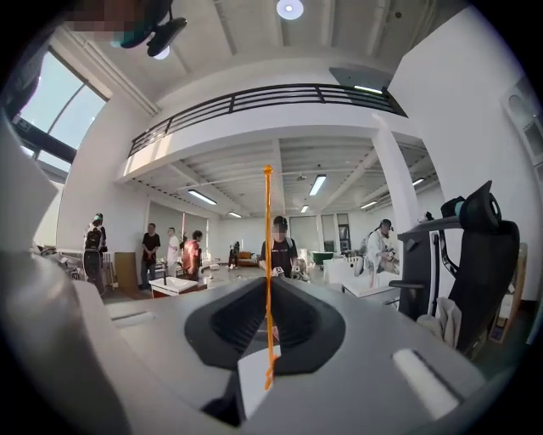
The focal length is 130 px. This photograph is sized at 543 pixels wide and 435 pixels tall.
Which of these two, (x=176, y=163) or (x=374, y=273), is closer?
(x=374, y=273)

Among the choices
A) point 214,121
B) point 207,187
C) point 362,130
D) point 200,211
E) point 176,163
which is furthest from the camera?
point 200,211

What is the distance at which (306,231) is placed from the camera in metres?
5.192

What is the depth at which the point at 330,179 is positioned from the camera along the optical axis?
331.6cm

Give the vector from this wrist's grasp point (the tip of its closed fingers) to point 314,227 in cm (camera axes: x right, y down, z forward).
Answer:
(181.1, 44.5, 509.1)

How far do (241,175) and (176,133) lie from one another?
5.388 feet

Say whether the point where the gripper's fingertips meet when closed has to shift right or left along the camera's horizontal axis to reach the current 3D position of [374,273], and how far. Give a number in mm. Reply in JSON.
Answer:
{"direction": "right", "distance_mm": 1038}

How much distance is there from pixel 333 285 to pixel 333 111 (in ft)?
12.666

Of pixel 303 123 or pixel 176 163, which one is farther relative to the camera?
pixel 176 163

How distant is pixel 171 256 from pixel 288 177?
12.399 feet

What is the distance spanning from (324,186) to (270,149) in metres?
2.394

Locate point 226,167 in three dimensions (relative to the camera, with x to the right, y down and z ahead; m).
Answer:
(-0.975, -1.030, 2.604)

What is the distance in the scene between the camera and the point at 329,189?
403.6 centimetres

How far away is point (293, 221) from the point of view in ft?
17.415

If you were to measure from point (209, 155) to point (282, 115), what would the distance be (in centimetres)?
148.0

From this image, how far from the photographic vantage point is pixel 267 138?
1516 mm

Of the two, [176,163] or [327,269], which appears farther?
[327,269]

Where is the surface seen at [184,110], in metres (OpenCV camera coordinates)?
(-1.817, -2.210, 1.930)

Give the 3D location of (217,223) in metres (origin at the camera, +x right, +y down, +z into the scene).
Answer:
(-2.312, 0.331, 5.301)

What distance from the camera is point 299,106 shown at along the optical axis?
4.569ft

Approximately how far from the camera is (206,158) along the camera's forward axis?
2.202 m

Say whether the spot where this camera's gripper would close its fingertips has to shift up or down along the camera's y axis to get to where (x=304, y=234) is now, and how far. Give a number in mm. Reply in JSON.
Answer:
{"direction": "down", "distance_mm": 756}

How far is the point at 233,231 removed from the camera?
5184 millimetres

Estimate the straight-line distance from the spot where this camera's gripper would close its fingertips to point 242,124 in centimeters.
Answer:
184.7

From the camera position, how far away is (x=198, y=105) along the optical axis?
1.871 m

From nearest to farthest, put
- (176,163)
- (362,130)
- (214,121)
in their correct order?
1. (362,130)
2. (214,121)
3. (176,163)

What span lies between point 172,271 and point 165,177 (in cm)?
251.4
